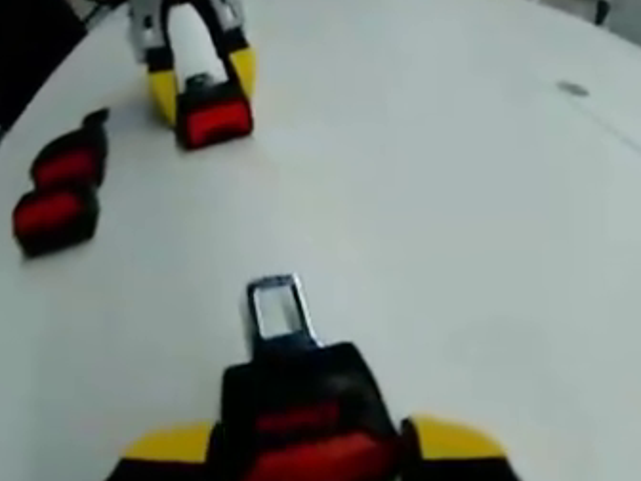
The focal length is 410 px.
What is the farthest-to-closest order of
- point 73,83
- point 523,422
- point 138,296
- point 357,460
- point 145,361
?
point 73,83 > point 138,296 > point 145,361 > point 523,422 > point 357,460

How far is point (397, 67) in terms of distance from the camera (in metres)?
0.378

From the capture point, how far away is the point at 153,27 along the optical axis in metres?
0.265

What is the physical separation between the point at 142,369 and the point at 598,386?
0.183 meters

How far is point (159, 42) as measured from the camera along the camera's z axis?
26.7 cm

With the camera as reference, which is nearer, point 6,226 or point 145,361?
point 145,361

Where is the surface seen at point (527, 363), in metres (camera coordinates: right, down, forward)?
(0.081, 0.047, 0.138)

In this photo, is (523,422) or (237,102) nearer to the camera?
(523,422)

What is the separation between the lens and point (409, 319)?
158 millimetres

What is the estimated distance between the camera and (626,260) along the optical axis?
0.173 meters

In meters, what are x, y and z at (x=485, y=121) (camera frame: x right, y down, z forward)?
(0.129, -0.093, 0.287)

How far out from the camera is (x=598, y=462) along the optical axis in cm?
10.3

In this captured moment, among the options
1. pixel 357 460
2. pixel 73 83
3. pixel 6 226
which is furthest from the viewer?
pixel 73 83

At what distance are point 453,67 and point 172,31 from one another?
1.599ft

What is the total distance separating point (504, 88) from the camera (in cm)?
34.0

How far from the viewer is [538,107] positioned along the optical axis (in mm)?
312

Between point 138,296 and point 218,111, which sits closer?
point 138,296

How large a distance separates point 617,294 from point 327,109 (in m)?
0.239

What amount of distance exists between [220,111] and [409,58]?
0.813 ft

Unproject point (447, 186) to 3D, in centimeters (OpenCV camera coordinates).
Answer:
(7.3, -3.1, 22.4)

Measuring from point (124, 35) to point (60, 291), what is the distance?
2.300 feet

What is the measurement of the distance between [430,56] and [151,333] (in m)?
0.404

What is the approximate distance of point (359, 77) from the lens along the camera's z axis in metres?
0.356
